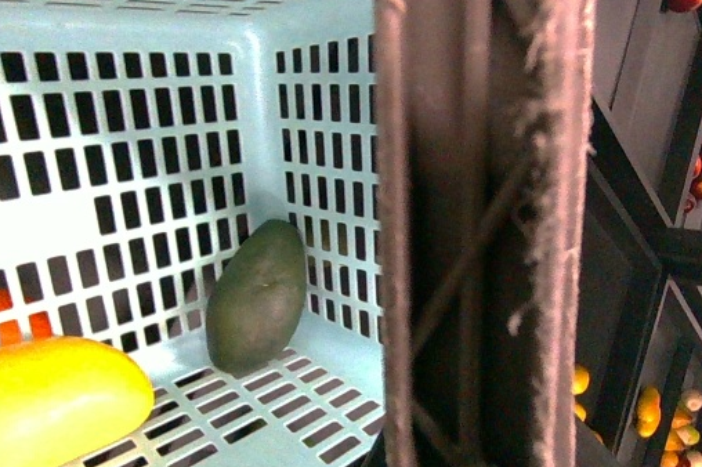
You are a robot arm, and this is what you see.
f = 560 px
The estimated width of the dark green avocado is 54 mm.
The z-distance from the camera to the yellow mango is 233 mm.
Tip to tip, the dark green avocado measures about 96 mm.
